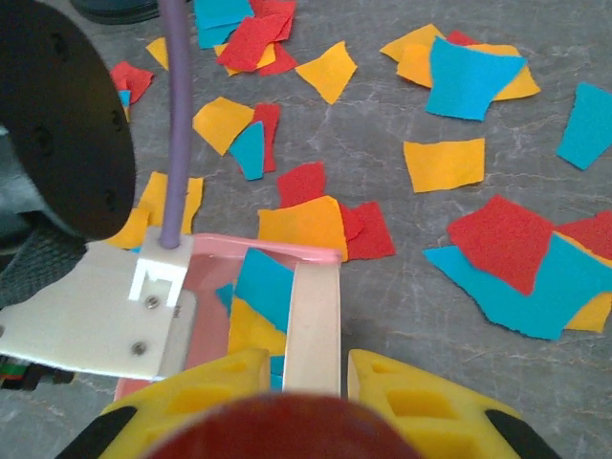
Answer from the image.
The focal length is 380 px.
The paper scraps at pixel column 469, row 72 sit 294 mm from the camera.
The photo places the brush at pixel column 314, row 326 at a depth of 157 mm.
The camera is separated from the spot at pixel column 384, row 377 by 76 mm.
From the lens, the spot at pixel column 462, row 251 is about 251 mm away.
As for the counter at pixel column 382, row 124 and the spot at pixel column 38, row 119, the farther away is the counter at pixel column 382, row 124.
